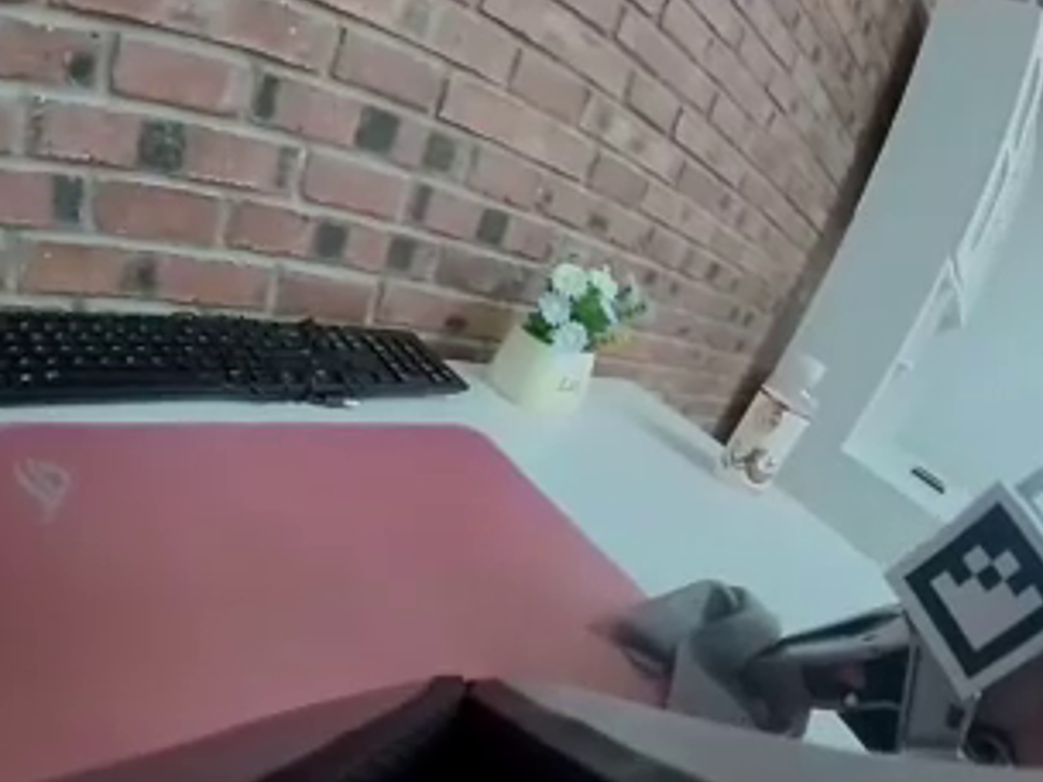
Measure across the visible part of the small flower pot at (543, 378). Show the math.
True size: about 11.4 cm
Opposite edges: (495, 359), (586, 390)
Size in the image = sqrt((586 - 495)^2 + (390 - 359)^2) = 96 px
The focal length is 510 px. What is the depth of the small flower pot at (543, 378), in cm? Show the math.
Depth = focal length * true size / size in the image = 510 * 11.4 / 96 = 60.6 cm
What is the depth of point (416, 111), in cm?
47.1
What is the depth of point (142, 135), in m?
0.354
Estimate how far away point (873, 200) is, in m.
0.962
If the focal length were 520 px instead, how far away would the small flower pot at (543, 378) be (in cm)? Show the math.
Depth = focal length * true size / size in the image = 520 * 11.4 / 96 = 61.8 cm
